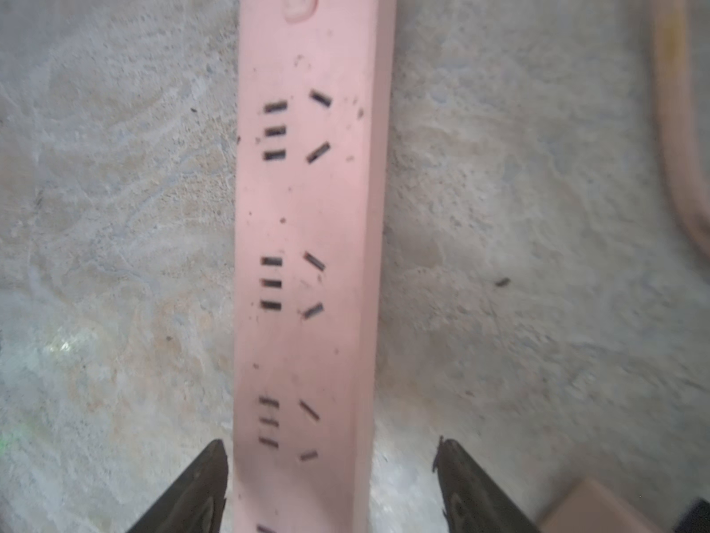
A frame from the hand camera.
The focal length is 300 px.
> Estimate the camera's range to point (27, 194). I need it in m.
Roughly 0.134 m
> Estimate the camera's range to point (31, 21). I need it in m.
Roughly 0.131 m
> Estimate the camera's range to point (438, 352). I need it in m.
Roughly 0.115 m
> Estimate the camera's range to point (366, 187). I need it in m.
Roughly 0.080 m
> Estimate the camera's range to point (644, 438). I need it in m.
Roughly 0.108 m
